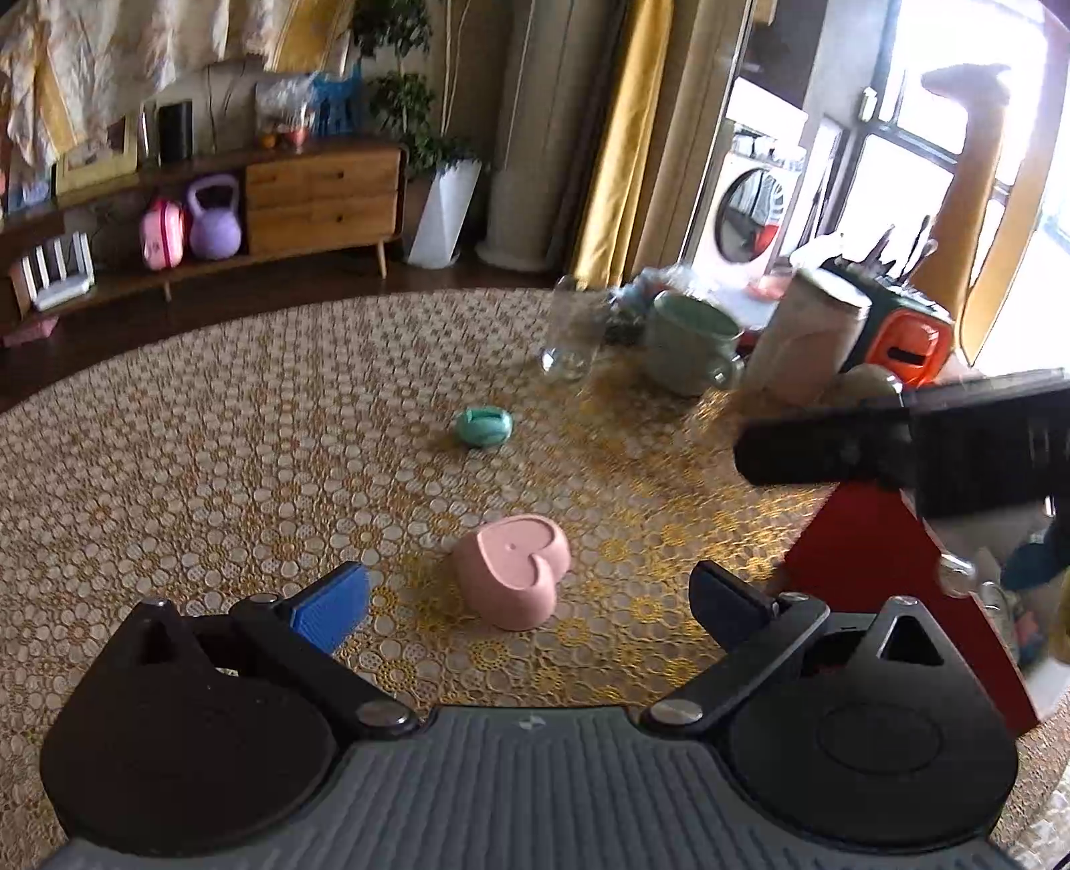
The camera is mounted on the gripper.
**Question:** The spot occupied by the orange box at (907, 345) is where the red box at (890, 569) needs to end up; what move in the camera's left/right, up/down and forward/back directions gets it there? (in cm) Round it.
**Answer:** right by 25 cm, then up by 20 cm, then forward by 25 cm

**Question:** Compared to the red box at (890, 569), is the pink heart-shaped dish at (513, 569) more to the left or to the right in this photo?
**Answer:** left

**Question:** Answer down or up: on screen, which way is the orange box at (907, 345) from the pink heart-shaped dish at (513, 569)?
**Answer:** up

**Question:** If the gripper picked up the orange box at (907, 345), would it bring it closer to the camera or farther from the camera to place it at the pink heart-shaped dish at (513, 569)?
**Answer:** closer

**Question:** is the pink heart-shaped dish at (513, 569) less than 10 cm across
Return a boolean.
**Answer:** true

